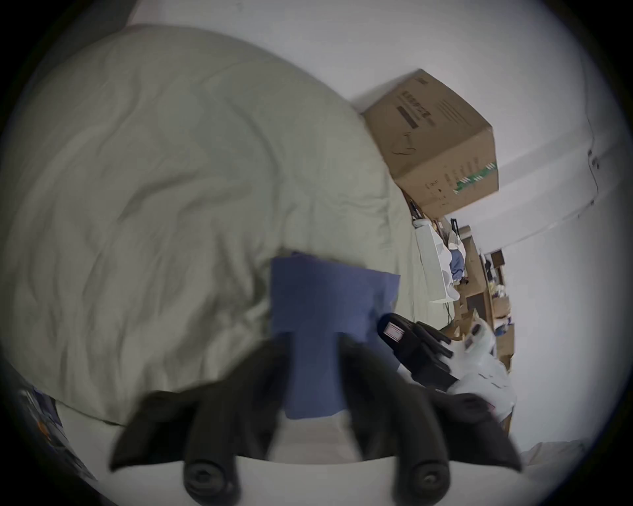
Input: Depth of the spot at pixel 438,232 from the viewer (centimetres)? Round it. Format: JSON
Output: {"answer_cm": 95}
Input: I'd like to know the distance between the spot at pixel 168,316 and the spot at pixel 469,276. Use centimetres. Round it. Format: JSON
Output: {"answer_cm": 178}
Input: Which has the larger distance to the camera, the spot at pixel 219,139 or the spot at pixel 363,125? Format: JSON
Output: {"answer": "spot at pixel 363,125"}
Input: How far off is the spot at pixel 385,334 from whoever took this picture (centimetres)? Round it. Format: JSON
Output: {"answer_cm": 21}
Input: Tell me how far into the scene the spot at pixel 224,335 sits, measured from the camera. Use centimetres. Round it. Format: JSON
Output: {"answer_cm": 15}
Input: The spot at pixel 363,125 from the spot at pixel 438,232, distance (centimetres)? Round it. Format: JSON
Output: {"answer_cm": 73}
Input: For the spot at pixel 168,316 and the spot at pixel 469,276, whose distance to the camera is larger? Format: JSON
Output: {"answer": "spot at pixel 469,276"}
